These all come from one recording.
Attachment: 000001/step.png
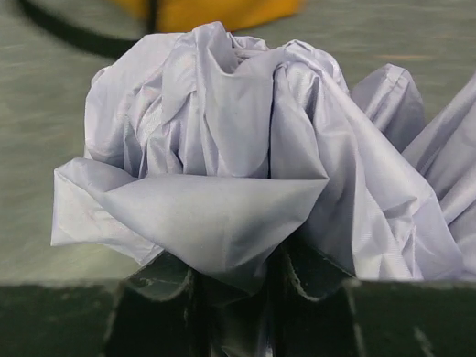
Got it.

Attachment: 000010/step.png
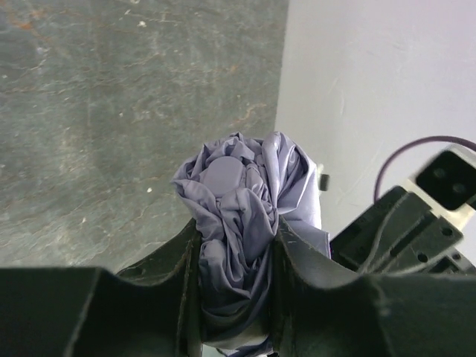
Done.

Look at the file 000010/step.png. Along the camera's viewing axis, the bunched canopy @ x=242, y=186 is 5 inches out.
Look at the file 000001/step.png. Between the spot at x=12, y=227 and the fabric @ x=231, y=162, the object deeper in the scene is the spot at x=12, y=227.
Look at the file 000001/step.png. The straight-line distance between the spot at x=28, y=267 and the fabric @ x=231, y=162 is 15 inches.
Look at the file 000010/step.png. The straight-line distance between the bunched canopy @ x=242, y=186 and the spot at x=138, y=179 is 11 inches.
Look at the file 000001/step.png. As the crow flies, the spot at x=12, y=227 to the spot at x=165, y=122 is 15 inches.
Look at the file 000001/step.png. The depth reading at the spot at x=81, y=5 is 18 inches.
